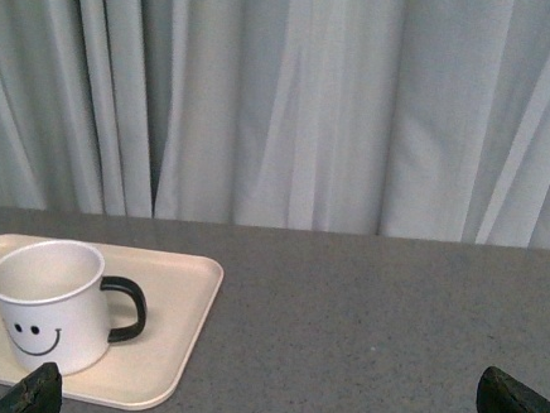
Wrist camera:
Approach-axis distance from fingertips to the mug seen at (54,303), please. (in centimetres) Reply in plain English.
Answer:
Only counting the approach direction, the mug seen at (54,303) is forward of the fingertip plane by 24.2 centimetres.
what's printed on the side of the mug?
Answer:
a black smiley face
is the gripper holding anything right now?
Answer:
No, nothing is between the gripper's fingers.
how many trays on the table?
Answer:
There is one tray.
